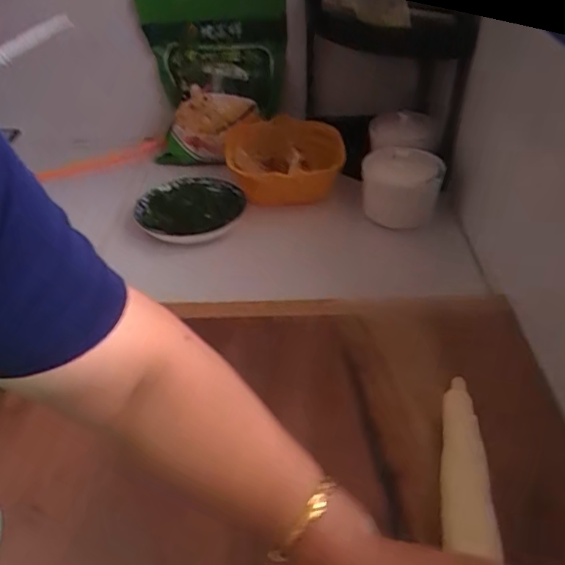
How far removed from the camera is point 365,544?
0.34 meters

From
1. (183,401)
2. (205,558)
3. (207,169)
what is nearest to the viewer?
(183,401)

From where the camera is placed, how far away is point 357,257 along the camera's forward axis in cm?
100.7

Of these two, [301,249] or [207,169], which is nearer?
[207,169]

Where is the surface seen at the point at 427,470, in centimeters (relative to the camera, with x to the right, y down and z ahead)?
(13.5, 17.5, 49.2)

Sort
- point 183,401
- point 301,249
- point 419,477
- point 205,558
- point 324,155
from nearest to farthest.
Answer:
point 183,401
point 205,558
point 419,477
point 324,155
point 301,249

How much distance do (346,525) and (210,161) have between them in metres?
0.77

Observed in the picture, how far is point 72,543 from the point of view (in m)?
0.46

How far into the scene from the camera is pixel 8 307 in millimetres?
245

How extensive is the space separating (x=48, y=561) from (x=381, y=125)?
87.4 centimetres

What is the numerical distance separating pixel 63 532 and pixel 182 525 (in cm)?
10.7

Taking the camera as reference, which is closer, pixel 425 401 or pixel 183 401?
pixel 183 401

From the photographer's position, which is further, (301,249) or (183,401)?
(301,249)

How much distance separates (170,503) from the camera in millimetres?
466

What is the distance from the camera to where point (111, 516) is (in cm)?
46.9

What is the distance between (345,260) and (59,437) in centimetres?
66.5

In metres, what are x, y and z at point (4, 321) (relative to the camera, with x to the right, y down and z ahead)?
(-0.130, 0.018, 0.247)

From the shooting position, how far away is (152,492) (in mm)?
475

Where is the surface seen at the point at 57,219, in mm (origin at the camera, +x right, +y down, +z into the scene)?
(-109, -31, 256)

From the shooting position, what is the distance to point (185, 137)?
1.04m

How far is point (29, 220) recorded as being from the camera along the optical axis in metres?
0.23

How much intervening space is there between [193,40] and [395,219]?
21.56 inches

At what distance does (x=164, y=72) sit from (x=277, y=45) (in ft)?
0.76
